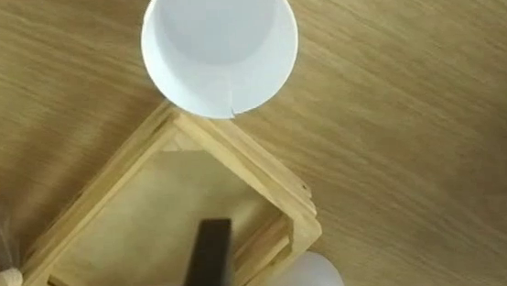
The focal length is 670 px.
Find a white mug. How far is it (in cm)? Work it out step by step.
Pixel: (221, 40)
Edge pixels: (143, 23), (290, 6)
Span in pixels = √((290 − 143)² + (23 − 6)²) = 148 px
True span ≈ 6.7 cm
Distance from the camera = focal length × true span ÷ span in pixels = 670 × 6.7 ÷ 148 = 30.3 cm
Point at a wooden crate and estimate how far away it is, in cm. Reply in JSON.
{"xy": [248, 162], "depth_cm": 37.5}
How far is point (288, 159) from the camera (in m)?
0.426
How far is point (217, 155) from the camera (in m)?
0.353
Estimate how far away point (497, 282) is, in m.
0.486
